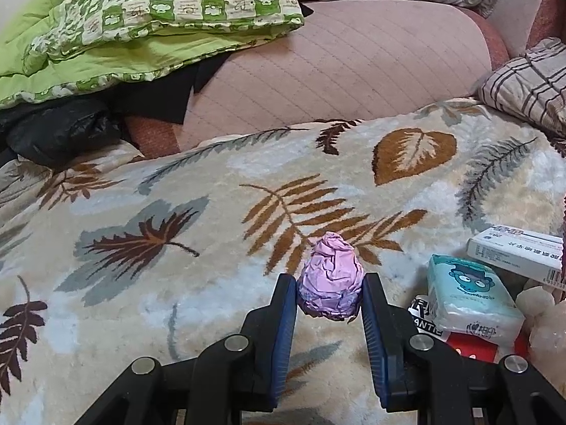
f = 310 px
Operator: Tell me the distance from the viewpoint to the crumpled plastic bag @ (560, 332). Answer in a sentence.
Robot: The distance from the camera to the crumpled plastic bag @ (560, 332) is 13.1 centimeters.
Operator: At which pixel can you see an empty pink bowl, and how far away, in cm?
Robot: No empty pink bowl in view, so I can't say.
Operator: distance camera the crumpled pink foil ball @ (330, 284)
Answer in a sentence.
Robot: The distance from the camera to the crumpled pink foil ball @ (330, 284) is 10.8 centimeters.
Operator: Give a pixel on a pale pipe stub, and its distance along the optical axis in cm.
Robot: I can't spot any pale pipe stub.
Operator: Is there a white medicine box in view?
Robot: Yep.
